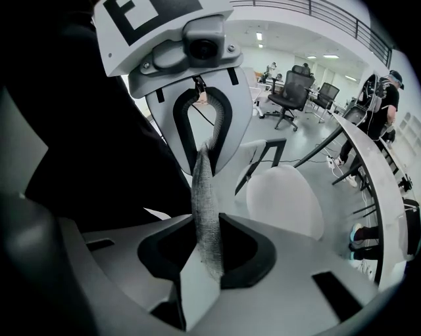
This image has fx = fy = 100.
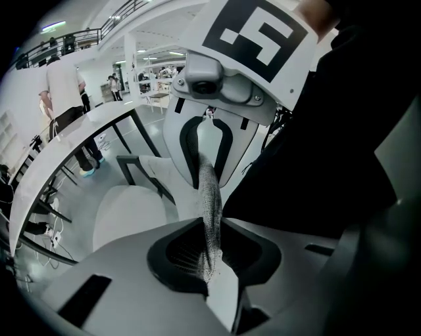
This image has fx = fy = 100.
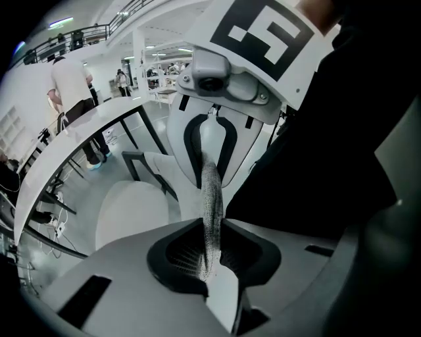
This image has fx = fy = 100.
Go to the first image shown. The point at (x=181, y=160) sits 10 cm from the camera.
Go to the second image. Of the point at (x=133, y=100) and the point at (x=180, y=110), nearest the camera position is the point at (x=180, y=110).
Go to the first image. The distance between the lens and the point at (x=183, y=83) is 7 cm.
